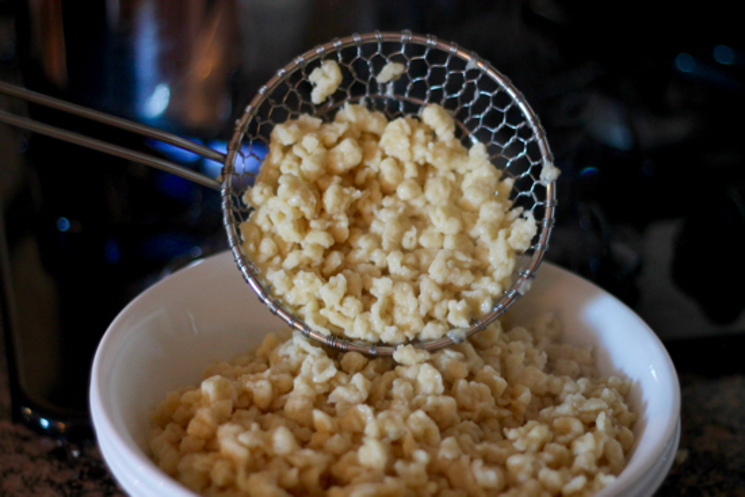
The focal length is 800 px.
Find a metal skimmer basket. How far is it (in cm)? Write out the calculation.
Position in the image: (397, 99)
Edges: (232, 140), (546, 142)
Apparent span = √((546 - 232)² + (142 - 140)²) = 314 px
Physical span ≈ 13.3 cm
Depth = focal length · physical span / apparent span = 800 · 13.3 / 314 = 33.9 cm
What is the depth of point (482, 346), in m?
0.301
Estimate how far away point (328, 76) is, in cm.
29.5
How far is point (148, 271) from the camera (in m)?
0.380
